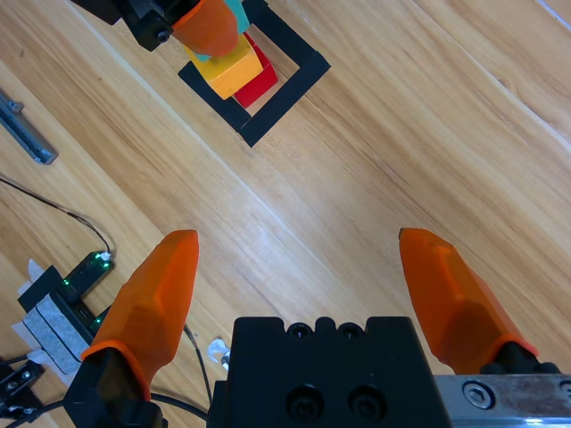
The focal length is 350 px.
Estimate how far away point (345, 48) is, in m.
0.311
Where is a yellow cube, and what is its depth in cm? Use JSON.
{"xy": [227, 73], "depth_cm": 24.7}
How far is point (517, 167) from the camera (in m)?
0.295
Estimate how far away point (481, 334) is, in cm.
9.7
